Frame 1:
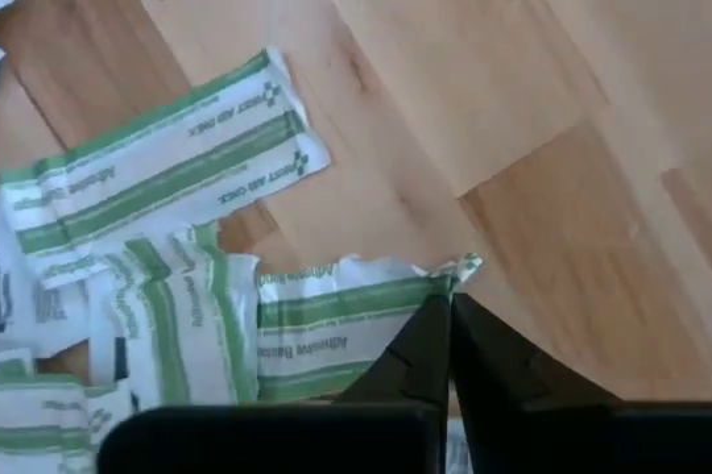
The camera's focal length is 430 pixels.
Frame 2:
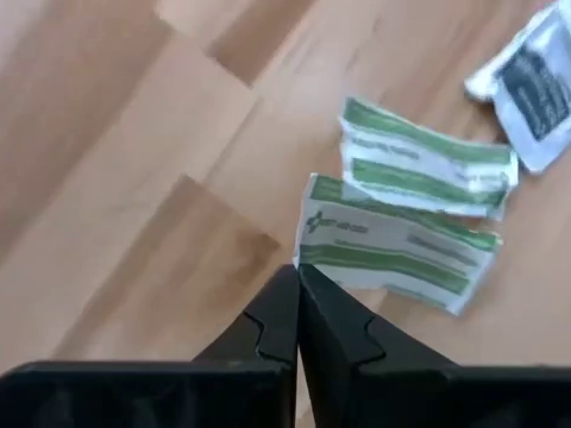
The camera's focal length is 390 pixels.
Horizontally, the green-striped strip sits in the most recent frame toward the right.
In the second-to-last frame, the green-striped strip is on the left.
